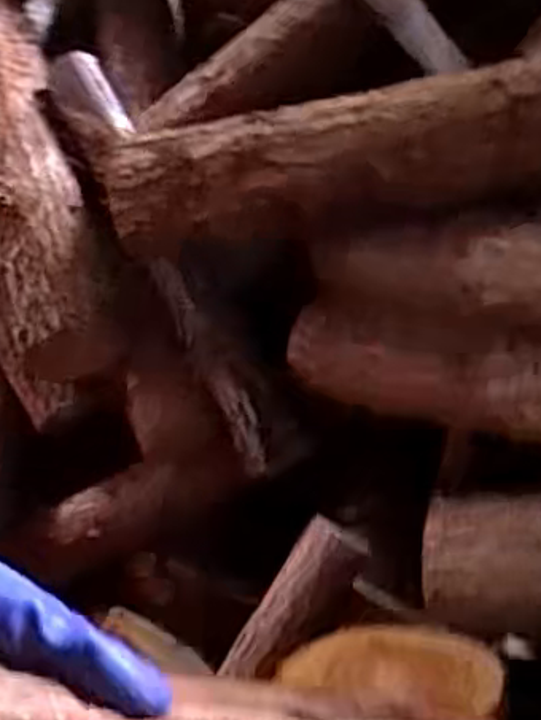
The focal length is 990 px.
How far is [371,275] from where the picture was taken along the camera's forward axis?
88.2 centimetres

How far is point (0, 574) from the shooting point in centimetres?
43.3

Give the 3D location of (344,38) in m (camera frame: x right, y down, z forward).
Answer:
(0.071, -0.311, 0.955)

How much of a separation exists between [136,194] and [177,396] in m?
0.203

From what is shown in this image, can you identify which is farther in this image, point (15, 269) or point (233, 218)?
point (15, 269)

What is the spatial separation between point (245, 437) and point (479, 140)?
1.158 ft

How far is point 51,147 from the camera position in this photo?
1.054 m

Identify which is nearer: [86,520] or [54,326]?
[54,326]

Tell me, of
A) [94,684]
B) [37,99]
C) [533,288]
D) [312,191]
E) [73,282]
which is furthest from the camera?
[37,99]

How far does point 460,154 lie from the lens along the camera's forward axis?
31.87 inches

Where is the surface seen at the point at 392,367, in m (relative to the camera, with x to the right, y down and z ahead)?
(0.109, 0.007, 0.904)

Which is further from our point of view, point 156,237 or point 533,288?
point 156,237

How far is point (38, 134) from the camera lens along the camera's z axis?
1051mm

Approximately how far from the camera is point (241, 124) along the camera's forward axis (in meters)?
0.874

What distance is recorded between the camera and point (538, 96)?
0.775 metres

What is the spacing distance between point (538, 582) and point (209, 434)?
1.191 ft

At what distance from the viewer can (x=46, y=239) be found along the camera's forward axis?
948 mm

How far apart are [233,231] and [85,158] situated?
10.20 inches

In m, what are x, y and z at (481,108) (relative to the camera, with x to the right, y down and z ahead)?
(0.167, -0.201, 0.797)

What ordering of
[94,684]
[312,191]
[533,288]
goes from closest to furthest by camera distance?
[94,684] → [533,288] → [312,191]

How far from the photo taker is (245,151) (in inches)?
33.73

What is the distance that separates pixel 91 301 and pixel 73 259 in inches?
2.08

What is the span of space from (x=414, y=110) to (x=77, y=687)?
56.6 centimetres
